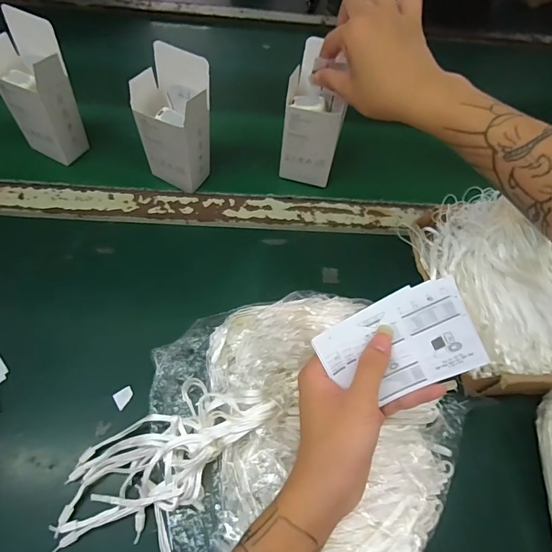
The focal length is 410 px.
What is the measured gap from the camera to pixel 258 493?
0.315m

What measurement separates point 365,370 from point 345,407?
35 millimetres

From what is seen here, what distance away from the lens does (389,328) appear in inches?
12.82

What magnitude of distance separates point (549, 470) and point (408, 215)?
0.297m

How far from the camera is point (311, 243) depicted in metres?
0.476

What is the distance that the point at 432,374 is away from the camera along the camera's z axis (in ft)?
1.047

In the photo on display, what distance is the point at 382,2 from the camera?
366 millimetres

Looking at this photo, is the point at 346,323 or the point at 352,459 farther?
the point at 346,323

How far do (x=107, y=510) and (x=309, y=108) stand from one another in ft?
1.387

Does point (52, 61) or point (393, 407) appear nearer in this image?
point (393, 407)

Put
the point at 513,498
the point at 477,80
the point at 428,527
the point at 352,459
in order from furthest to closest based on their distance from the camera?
the point at 477,80, the point at 513,498, the point at 428,527, the point at 352,459

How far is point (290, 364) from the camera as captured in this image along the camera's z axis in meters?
0.365

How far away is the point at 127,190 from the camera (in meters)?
0.501

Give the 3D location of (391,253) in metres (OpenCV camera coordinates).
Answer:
(0.134, -0.026, 0.477)

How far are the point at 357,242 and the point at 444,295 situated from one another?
176 millimetres

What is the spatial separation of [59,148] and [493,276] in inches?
19.74

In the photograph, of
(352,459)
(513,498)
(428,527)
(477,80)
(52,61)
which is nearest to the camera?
(352,459)

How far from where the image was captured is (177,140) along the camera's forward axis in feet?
1.437

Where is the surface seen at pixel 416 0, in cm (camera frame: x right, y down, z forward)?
(12.5, -24.5, 36.6)

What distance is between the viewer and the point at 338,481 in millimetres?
269

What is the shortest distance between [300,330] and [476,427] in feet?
0.642

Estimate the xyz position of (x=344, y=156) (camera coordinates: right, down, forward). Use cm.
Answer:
(9.1, -15.8, 54.7)

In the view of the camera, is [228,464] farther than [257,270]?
No
